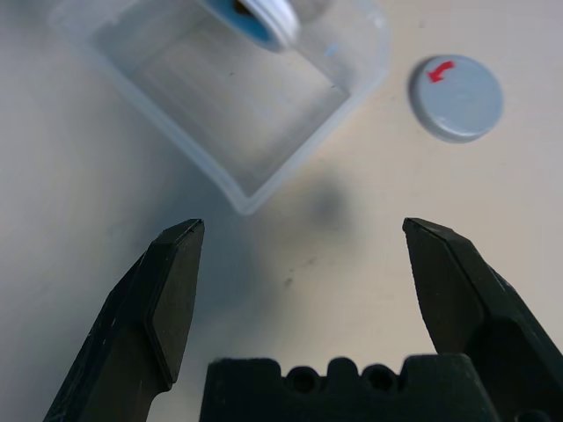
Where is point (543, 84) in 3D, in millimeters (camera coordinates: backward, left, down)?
(-204, -159, -75)

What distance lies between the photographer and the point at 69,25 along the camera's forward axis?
0.617 feet

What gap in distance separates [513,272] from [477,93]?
96mm

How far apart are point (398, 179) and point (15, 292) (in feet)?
0.631

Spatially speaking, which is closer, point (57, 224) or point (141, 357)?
point (141, 357)

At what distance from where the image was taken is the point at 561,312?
0.174m

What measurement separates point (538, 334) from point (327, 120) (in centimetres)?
13.7

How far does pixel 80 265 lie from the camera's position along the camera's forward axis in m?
0.160

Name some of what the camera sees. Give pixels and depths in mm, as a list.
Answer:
- round grey cap (456, 98): 181 mm

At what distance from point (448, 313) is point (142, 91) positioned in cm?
16.6

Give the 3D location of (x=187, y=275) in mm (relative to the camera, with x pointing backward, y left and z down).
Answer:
(-107, 27, 20)

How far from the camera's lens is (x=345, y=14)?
19.4 centimetres

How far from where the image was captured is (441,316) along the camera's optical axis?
0.315ft

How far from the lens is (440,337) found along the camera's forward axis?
95 millimetres

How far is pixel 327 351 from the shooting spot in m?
0.160

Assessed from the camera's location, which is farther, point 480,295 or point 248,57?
point 248,57

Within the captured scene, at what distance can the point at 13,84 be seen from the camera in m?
0.178
